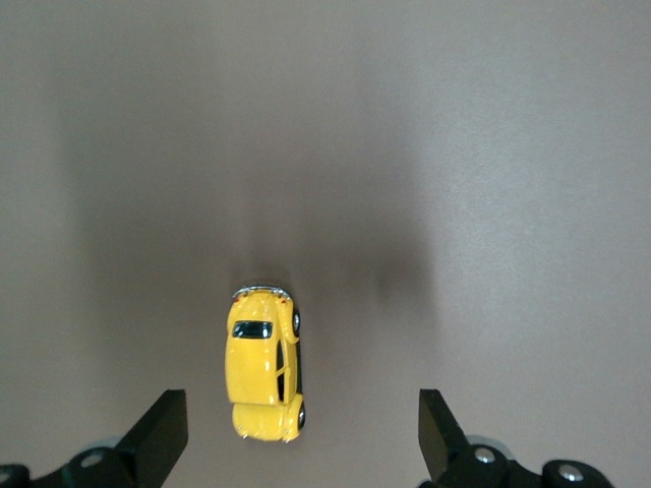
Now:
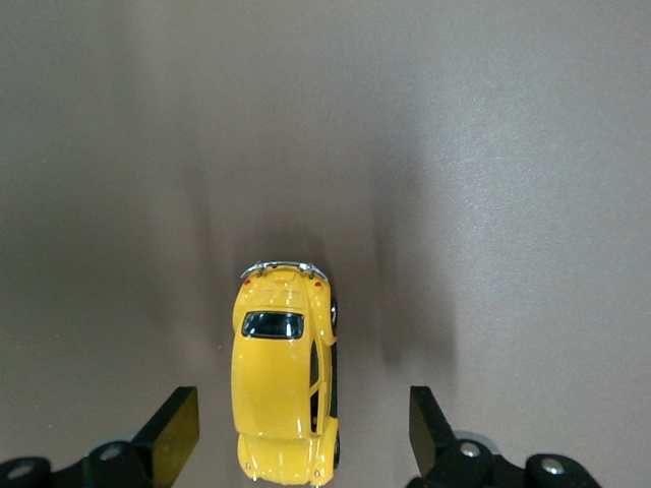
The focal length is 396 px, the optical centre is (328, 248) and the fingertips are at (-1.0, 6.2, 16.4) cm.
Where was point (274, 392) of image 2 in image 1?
[254, 374]
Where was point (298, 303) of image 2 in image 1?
[269, 315]
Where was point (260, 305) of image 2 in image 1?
[245, 316]
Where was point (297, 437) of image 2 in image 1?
[270, 405]
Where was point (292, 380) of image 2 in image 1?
[265, 367]
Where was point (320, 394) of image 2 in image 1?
[286, 376]
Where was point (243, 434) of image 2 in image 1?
[236, 405]
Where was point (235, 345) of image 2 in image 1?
[228, 343]
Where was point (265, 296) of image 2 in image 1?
[249, 310]
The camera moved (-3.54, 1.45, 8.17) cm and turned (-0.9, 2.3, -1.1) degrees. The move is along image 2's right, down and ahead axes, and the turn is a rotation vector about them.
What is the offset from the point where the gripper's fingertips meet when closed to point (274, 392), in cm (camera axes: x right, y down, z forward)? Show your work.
Match in image 1: (254, 374)
Lens distortion: small
With the camera's turn undone = (254, 374) rotated by (0.9, -2.3, 1.1) degrees = (235, 367)
Shift in x = 235 − 274 = -39 px
Pixels from centre = 235 − 328 = -93 px
Depth = (focal length × move right − pixels from centre × move ahead) ÷ shift = (396 × (-3.54) − (-93) × 8.17) ÷ (-39) = (-1401.84 − (-759.81)) ÷ (-39) = -642.03 ÷ (-39) = 16.5 cm
Right of the camera = (x − centre x) × depth ÷ focal length = (274 − 328) × 16.5 ÷ 396 = -2.2 cm
Down from the camera = (y − centre y) × depth ÷ focal length = (392 − 248) × 16.5 ÷ 396 = 6.0 cm
Offset = (right, down, depth) − fingertips = (-2.2, 6.0, 16.5) − (-1.0, 6.2, 16.4) = (-1.2, -0.2, 0.1) cm
Between the fingers? yes
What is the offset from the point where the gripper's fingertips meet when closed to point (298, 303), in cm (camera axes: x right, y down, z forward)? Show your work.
Match in image 1: (269, 315)
Lens distortion: small
With the camera's turn undone = (269, 315) rotated by (0.9, -2.3, 1.1) degrees = (252, 308)
Shift in x = 252 − 298 = -46 px
Pixels from centre = 252 − 328 = -76 px
Depth = (focal length × move right − pixels from centre × move ahead) ÷ shift = (396 × (-3.54) − (-76) × 8.17) ÷ (-46) = (-1401.84 − (-620.92)) ÷ (-46) = -780.92 ÷ (-46) = 17.0 cm
Right of the camera = (x − centre x) × depth ÷ focal length = (298 − 328) × 17.0 ÷ 396 = -1.3 cm
Down from the camera = (y − centre y) × depth ÷ focal length = (303 − 248) × 17.0 ÷ 396 = 2.4 cm
Offset = (right, down, depth) − fingertips = (-1.3, 2.4, 17.0) − (-1.0, 6.2, 16.4) = (-0.3, -3.8, 0.6) cm
Between the fingers? no
